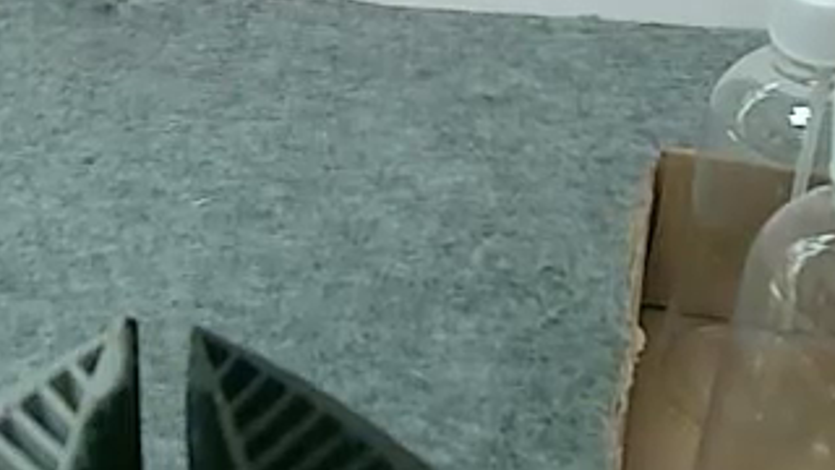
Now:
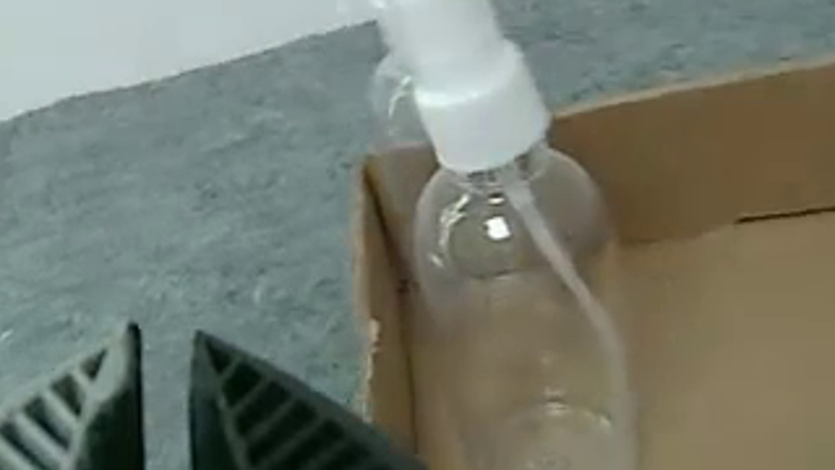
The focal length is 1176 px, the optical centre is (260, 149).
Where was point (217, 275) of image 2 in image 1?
[438, 221]
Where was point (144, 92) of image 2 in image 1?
[400, 15]
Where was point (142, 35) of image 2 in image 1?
out of view
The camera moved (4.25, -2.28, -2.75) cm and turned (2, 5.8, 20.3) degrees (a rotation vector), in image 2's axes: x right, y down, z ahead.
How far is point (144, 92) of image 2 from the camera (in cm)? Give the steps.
Same point in image 1: (400, 15)
Lens distortion: small
With the camera's turn undone = (400, 15) rotated by (-2, -5.8, -20.3) degrees = (235, 37)
Shift in x = 235 - 144 = 91 px
Pixels from centre = 235 - 260 = -25 px
Depth = (focal length · move right - pixels from centre · move ahead) / shift = (1176 · 4.25 - (-25) · (-2.75)) / 91 = (4998 - 68.75) / 91 = 4929.25 / 91 = 54.2 cm
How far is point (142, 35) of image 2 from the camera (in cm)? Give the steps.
Same point in image 1: out of view, so can't triangulate
Depth by eye ≈ 57.7 cm
